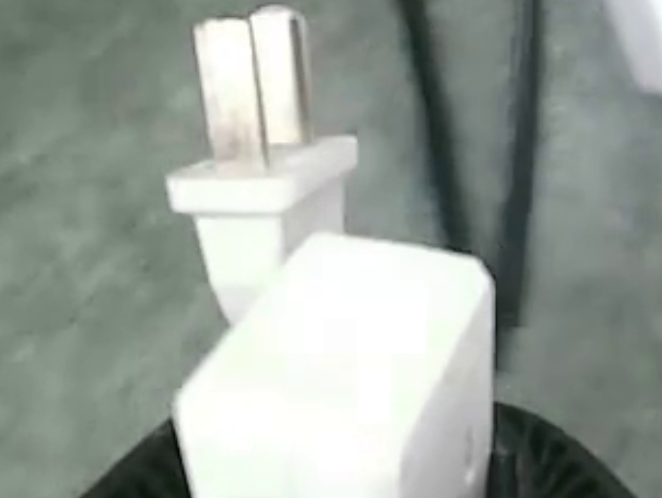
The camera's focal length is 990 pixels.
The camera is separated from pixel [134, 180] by 18 cm.
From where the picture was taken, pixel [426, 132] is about 19 cm away.
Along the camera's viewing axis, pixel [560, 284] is 20 cm out.
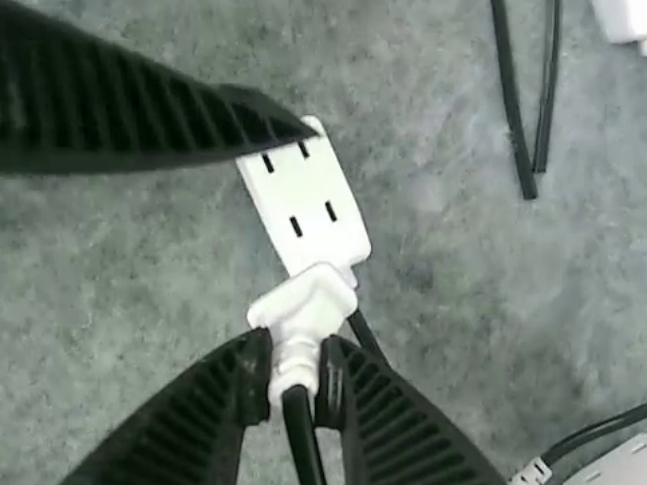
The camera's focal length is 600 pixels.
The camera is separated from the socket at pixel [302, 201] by 19 cm.
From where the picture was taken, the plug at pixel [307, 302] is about 15 cm away.
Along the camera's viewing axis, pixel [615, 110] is 23 cm out.
